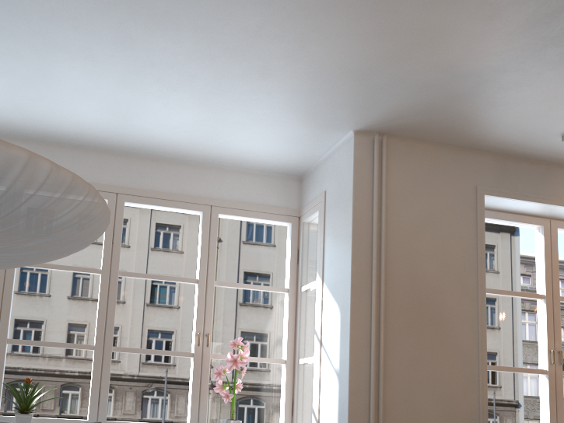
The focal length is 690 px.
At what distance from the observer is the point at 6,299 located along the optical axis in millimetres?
4431

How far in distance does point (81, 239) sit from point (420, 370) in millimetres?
2590

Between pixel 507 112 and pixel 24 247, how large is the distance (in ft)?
9.91

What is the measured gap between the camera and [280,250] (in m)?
56.5

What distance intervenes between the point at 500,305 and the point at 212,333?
72.3ft

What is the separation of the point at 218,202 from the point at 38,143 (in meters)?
1.34

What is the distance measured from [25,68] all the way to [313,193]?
2.17 m

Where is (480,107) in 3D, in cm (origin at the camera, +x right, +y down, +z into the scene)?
(115, -59, 416)

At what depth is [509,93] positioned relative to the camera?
399cm

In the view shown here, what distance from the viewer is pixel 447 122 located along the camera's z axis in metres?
4.37

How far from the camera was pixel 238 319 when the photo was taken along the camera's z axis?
2161 inches

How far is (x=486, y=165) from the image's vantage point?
189 inches

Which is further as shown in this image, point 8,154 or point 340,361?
point 340,361

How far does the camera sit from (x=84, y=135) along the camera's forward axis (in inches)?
185

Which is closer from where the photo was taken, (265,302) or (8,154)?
(8,154)

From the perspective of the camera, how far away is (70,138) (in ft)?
15.7

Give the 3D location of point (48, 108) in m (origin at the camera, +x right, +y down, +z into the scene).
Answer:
(-1.46, -0.64, 4.32)

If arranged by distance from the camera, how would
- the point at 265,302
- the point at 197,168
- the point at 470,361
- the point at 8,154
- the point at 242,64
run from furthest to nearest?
the point at 265,302 → the point at 197,168 → the point at 470,361 → the point at 242,64 → the point at 8,154

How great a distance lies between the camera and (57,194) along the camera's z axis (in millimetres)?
1999

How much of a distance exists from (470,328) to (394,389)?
0.67 meters

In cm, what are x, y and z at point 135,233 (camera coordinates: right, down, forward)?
(-1268, 190, 5919)

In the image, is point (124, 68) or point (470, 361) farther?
point (470, 361)

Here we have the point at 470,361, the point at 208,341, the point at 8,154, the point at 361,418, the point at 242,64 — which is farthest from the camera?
the point at 208,341
